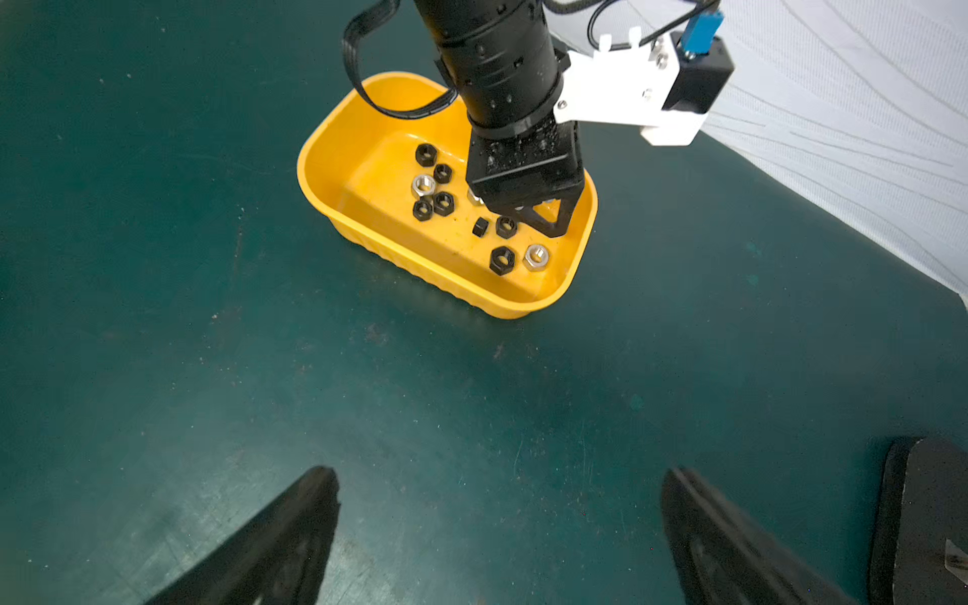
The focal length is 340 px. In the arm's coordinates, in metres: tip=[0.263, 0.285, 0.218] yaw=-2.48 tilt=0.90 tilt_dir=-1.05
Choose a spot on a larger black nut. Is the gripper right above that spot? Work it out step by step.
Larger black nut: at (505, 230)
Where the gripper would land: (451, 468)
Gap right in the image ≈ 0.043 m
Gap up in the image ≈ 0.213 m
Image right, in the arm's axes = (cos(yaw), sin(yaw)) = (cos(-2.48), sin(-2.48)) = (-0.789, -0.614)
Image up, in the arm's axes = (-sin(yaw), cos(yaw)) = (0.614, -0.789)
Move = gap right · image right + gap up · image up = 0.043 · (-0.789, -0.614) + 0.213 · (0.614, -0.789) = (0.097, -0.194) m
New position = tip + move = (0.263, 0.285) + (0.097, -0.194) = (0.360, 0.091) m
Distance to move = √(0.097² + (-0.194)²) = 0.217 m
Lined up (within 0.02 m)? 0.217 ≥ 0.02, so no
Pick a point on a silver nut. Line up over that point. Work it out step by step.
Silver nut: at (536, 255)
Where the gripper would land: (451, 468)
Gap right in the image ≈ 0.076 m
Gap up in the image ≈ 0.190 m
Image right, in the arm's axes = (cos(yaw), sin(yaw)) = (cos(-2.48), sin(-2.48)) = (-0.789, -0.614)
Image up, in the arm's axes = (-sin(yaw), cos(yaw)) = (0.614, -0.789)
Move = gap right · image right + gap up · image up = 0.076 · (-0.789, -0.614) + 0.190 · (0.614, -0.789) = (0.057, -0.197) m
New position = tip + move = (0.263, 0.285) + (0.057, -0.197) = (0.320, 0.088) m
Distance to move = √(0.057² + (-0.197)²) = 0.205 m
Lined up to begin with (within 0.02 m)? 0.205 ≥ 0.02, so no
